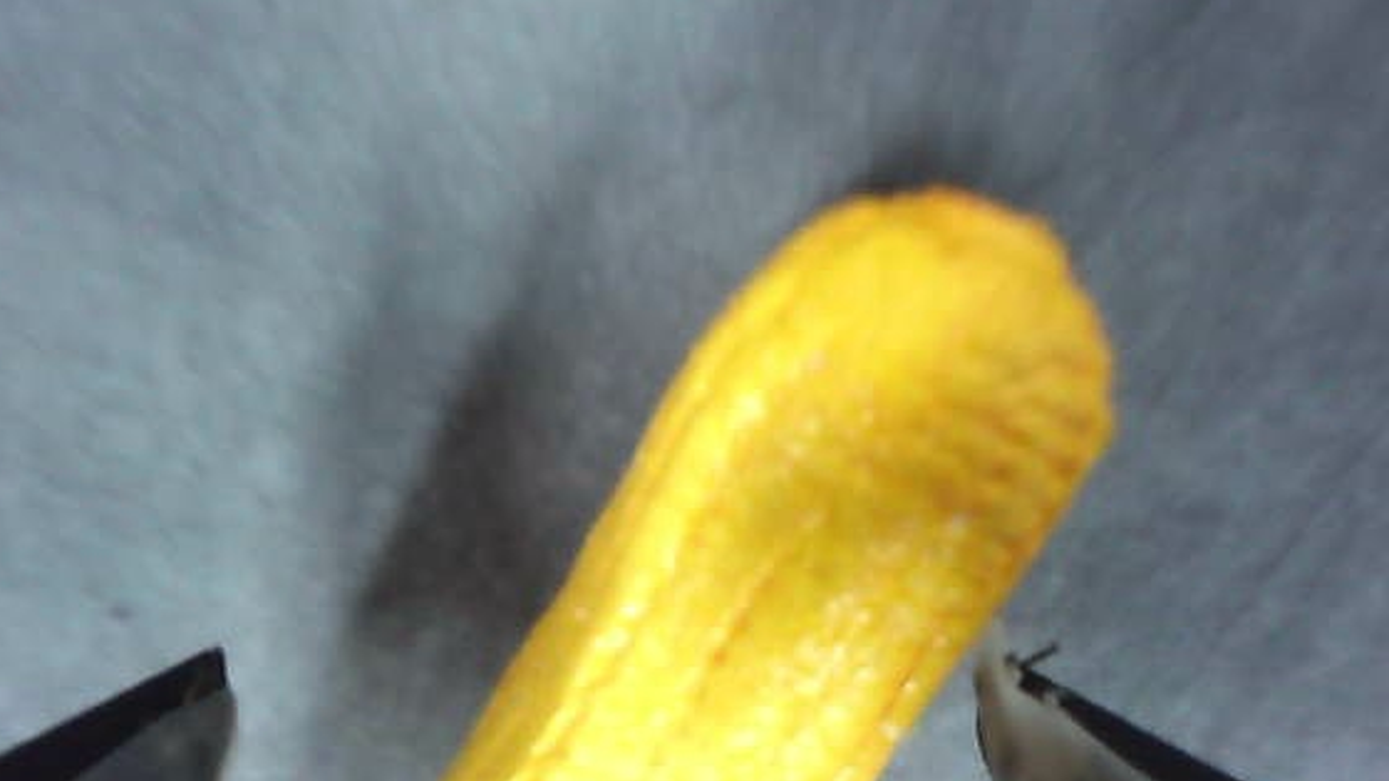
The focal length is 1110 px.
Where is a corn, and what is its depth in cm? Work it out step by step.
Location: (757, 668)
Opposite edges: (571, 571), (881, 772)
Apparent size = sqrt((881 - 571)^2 + (772 - 571)^2) = 369 px
Actual size ≈ 4.0 cm
Distance from the camera = focal length * actual size / apparent size = 1110 * 4.0 / 369 = 12.0 cm
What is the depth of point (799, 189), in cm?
14.4
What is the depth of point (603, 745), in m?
0.117
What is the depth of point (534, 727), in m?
0.121
